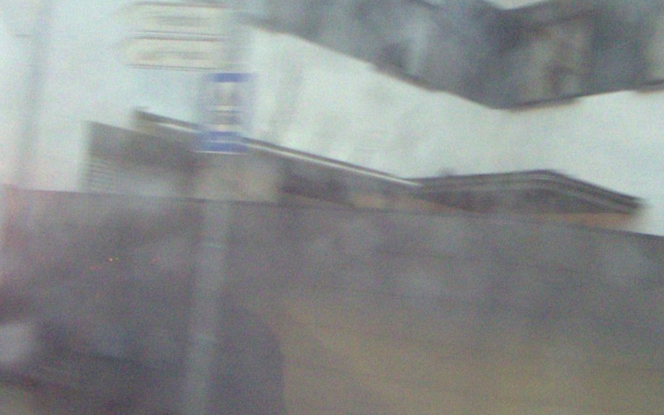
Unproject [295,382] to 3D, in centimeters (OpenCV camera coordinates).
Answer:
(-29, 132, 551)

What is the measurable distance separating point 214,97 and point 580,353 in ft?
10.9

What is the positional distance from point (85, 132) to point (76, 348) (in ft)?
8.56

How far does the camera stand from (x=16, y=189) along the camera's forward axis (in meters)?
7.84

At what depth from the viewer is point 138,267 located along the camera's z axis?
258 inches

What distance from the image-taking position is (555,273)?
4864 millimetres

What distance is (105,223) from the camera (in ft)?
22.4

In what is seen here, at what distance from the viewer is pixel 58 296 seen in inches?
277

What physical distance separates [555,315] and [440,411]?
3.39ft

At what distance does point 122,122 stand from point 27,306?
240 centimetres

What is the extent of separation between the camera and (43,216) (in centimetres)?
731

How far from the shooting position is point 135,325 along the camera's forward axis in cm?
646

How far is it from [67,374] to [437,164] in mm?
7001

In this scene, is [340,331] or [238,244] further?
[238,244]

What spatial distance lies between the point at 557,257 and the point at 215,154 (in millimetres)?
2704

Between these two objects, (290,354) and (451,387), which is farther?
(290,354)

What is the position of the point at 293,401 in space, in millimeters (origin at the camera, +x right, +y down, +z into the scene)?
(-306, 1472, 5486)

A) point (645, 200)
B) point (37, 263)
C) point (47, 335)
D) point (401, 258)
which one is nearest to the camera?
point (401, 258)

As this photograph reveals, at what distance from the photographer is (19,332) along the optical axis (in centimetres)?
722

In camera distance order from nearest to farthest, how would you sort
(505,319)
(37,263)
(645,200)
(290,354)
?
(505,319) < (290,354) < (37,263) < (645,200)

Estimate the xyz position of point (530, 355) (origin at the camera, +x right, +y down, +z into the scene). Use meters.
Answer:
(1.37, 0.98, 4.82)

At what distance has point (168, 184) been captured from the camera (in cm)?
894

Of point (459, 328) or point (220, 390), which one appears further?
point (220, 390)
